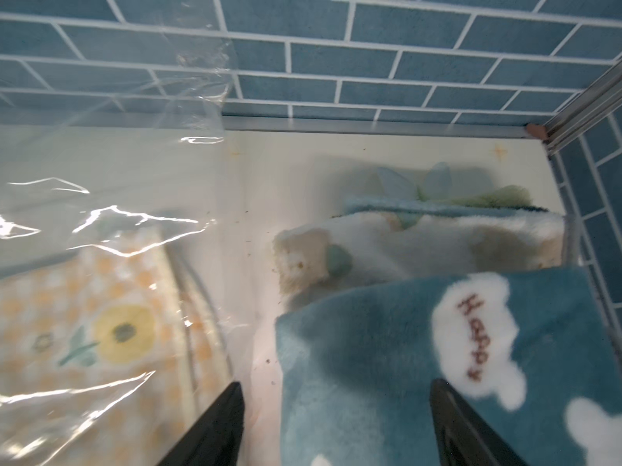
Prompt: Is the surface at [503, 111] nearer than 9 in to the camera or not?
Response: no

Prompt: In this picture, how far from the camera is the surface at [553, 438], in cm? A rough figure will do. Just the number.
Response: 13

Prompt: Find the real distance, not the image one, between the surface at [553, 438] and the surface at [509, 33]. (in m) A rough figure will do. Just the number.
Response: 0.35

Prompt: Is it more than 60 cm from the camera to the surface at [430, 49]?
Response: no

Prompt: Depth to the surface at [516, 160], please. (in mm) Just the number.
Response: 366

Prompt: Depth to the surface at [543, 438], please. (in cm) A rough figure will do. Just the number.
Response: 13

